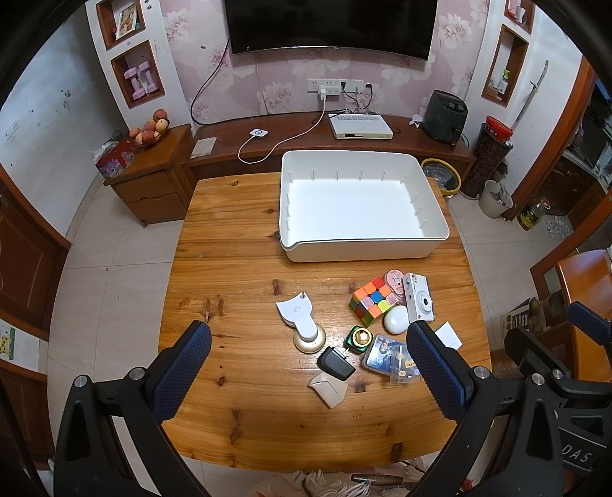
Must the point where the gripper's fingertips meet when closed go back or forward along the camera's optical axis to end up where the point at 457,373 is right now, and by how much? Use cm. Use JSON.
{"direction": "back", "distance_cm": 6.7}

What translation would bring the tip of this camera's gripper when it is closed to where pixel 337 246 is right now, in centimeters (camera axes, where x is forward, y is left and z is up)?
(23.5, -4.8, 4.9)

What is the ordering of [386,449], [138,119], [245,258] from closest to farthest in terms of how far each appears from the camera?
[386,449] < [245,258] < [138,119]

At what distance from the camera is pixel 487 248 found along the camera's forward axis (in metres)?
1.147

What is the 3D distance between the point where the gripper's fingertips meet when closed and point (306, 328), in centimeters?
21.6

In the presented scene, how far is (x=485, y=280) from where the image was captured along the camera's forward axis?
3.444 ft

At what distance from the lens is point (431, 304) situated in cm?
35.3

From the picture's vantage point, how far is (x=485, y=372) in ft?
0.197

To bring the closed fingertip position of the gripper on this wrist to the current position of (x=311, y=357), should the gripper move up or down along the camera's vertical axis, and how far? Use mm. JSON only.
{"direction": "down", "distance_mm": 124}

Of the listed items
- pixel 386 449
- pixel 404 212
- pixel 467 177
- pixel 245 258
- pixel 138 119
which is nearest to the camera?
pixel 386 449

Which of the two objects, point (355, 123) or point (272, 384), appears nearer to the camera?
point (272, 384)

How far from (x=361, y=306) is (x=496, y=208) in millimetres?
1483

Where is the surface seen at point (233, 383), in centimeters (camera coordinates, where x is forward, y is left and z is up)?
(32.0, 11.5, -20.3)

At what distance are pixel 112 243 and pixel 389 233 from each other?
1.679m

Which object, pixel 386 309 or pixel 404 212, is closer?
pixel 386 309

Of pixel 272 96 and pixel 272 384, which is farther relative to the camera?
pixel 272 96

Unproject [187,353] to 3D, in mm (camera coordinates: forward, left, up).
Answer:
(83, 50, -41)

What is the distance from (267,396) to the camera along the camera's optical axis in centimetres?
31.2

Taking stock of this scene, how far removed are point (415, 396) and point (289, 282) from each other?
295mm

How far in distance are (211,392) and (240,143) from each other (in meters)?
1.098

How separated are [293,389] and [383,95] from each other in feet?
4.790

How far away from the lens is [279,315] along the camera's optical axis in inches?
14.83

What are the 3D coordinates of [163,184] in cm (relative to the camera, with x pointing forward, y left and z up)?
(98.2, 72.1, 36.0)

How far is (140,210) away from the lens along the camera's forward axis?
1.118 meters

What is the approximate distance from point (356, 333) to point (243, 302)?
7.67 inches

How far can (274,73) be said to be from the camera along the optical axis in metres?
0.963

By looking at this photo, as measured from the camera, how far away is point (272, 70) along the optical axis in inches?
37.18
